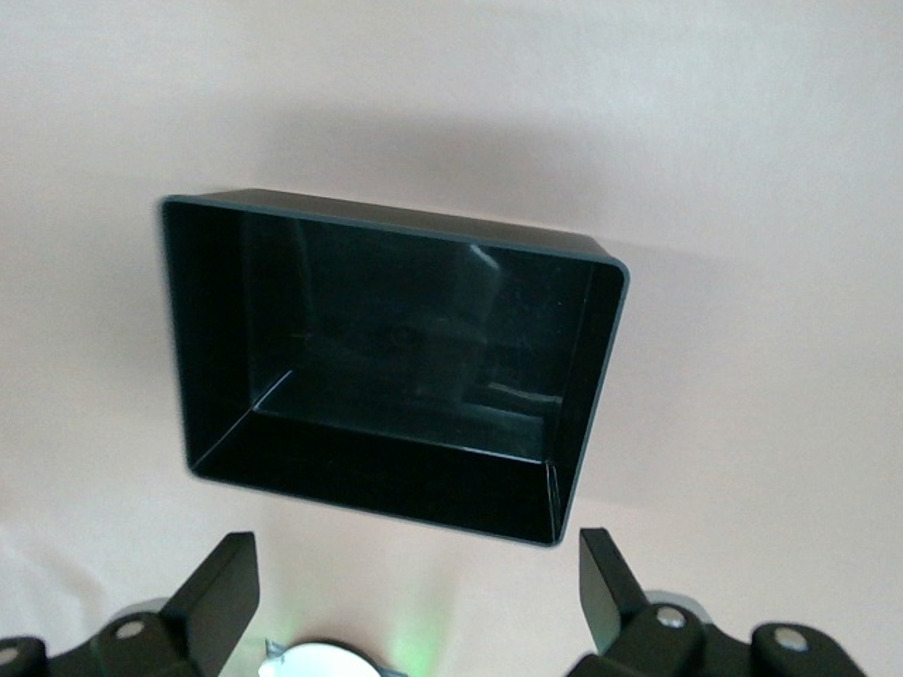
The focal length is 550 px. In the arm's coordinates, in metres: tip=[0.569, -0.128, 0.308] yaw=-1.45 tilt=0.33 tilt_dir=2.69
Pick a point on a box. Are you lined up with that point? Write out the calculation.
Box: at (387, 360)
Where the gripper would land: (506, 268)
Offset right in the picture: about -0.109 m
Offset up in the picture: about -0.091 m
Picture right, in the arm's axes = (cos(yaw), sin(yaw)) = (cos(-1.45), sin(-1.45)) = (0.121, -0.993)
Picture up, in the arm's axes = (-sin(yaw), cos(yaw)) = (0.993, 0.121)
Move = offset right * picture right + offset up * picture up = -0.109 * (0.121, -0.993) + (-0.091) * (0.993, 0.121) = (-0.104, 0.097) m
New position = tip + move = (0.569, -0.128) + (-0.104, 0.097) = (0.465, -0.031) m
Distance to move = sqrt((-0.104)^2 + 0.097^2) = 0.142 m
Lined up (within 0.02 m)? 0.142 >= 0.02, so no
